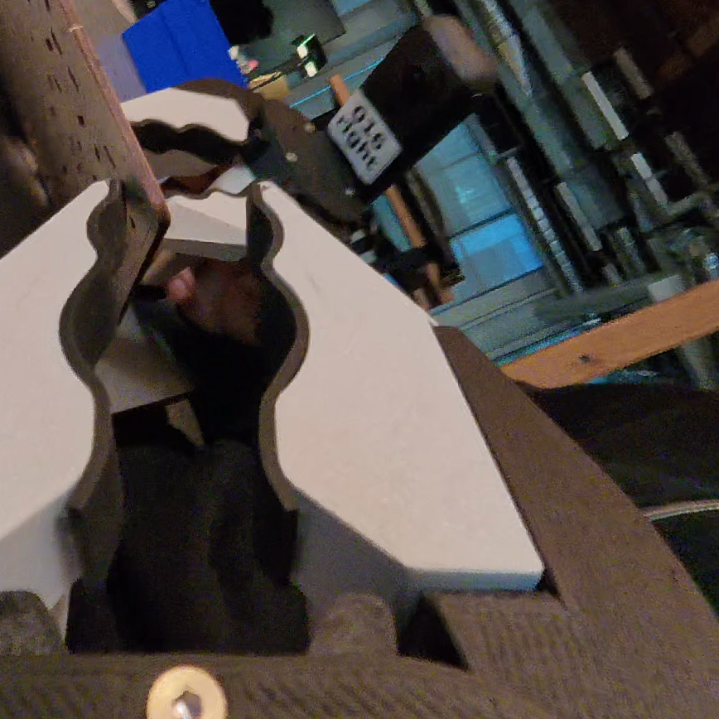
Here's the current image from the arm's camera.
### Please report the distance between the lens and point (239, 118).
28.4 cm

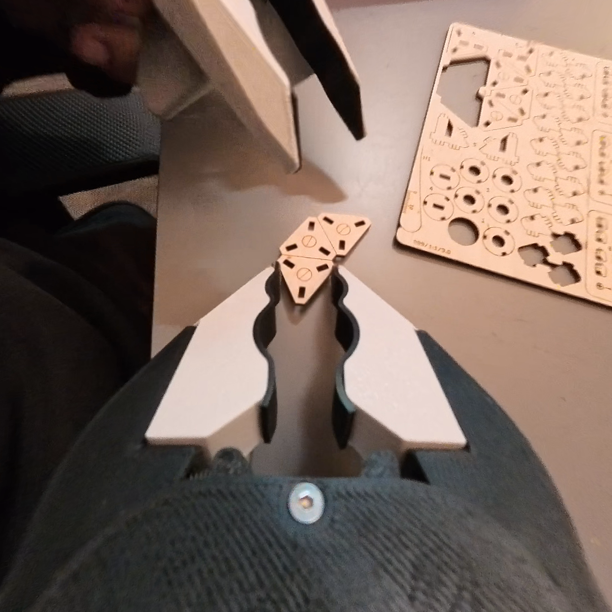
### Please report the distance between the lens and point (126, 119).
22.9 cm

